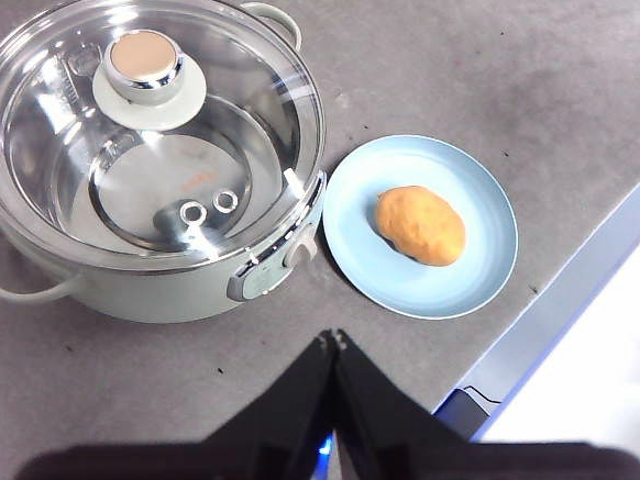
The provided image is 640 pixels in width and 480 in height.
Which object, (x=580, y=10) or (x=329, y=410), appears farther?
(x=580, y=10)

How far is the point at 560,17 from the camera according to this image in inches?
26.42

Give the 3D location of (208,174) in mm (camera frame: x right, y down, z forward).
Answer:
(-101, -60, 455)

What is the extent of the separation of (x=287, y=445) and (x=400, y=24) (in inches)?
24.97

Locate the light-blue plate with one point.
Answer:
(489, 274)

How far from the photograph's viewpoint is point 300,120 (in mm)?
393

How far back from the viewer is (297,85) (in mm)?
402

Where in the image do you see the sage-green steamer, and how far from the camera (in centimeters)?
(136, 294), 34.4 centimeters

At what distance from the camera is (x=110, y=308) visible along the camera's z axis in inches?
14.88

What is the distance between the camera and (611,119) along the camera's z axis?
2.004ft

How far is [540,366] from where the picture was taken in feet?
1.54

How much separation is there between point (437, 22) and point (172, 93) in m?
0.44

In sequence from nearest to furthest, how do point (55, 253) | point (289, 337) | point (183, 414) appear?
point (55, 253)
point (183, 414)
point (289, 337)

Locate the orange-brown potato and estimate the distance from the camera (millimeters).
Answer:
[420,224], 457 millimeters

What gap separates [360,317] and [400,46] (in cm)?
34.6

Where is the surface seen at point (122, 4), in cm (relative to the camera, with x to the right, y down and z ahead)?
(-15.1, -18.1, 39.1)

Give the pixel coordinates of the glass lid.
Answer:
(59, 145)

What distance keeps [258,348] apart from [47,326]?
0.18m

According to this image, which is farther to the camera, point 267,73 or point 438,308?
point 438,308

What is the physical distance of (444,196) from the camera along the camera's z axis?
1.714 feet

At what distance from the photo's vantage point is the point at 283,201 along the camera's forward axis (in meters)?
0.36
